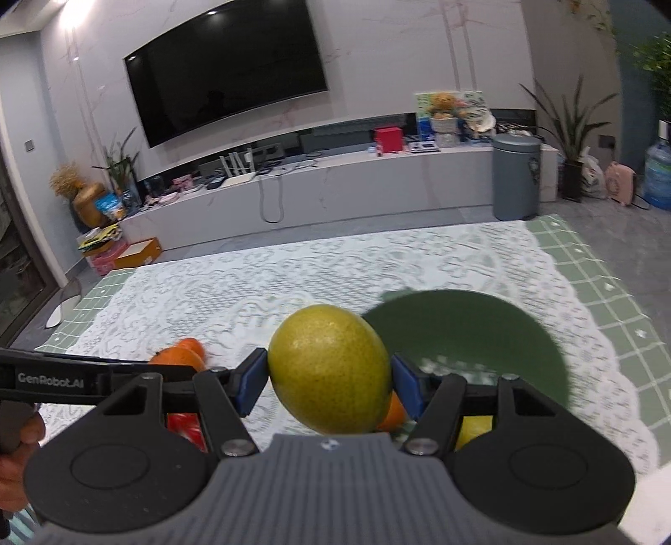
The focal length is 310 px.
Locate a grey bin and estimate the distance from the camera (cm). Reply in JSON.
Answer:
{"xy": [516, 180], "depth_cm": 118.9}

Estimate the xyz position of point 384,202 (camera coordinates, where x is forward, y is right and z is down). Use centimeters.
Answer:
(159.0, 28.2, -41.8)

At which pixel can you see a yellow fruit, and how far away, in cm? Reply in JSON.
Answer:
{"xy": [477, 426], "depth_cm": 18.0}

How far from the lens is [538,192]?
1.197 m

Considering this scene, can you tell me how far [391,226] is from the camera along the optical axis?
1.522 metres

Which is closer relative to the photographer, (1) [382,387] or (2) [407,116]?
(1) [382,387]

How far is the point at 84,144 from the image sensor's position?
1.768 metres

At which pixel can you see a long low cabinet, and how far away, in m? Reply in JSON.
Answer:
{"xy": [335, 185], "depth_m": 1.573}

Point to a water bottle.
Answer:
[659, 176]

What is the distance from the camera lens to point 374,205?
1605mm

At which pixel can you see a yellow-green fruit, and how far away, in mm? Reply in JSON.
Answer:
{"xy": [330, 373], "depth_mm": 116}

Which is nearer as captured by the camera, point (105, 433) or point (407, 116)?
point (105, 433)

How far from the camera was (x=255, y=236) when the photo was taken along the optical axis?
5.794ft

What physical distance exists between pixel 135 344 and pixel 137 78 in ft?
6.352

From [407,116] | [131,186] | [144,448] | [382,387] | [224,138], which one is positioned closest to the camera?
[144,448]

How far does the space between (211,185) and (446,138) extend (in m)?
1.369

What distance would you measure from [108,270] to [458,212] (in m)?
2.348

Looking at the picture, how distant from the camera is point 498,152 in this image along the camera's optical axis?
119.4 cm

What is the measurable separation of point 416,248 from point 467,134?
1356mm

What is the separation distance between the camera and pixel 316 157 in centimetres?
175.3

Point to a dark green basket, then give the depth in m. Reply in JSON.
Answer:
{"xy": [470, 331], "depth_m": 0.280}

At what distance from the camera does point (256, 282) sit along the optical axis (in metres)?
0.533

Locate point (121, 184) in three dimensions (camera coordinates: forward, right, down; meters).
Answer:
(1.860, -1.533, -0.722)
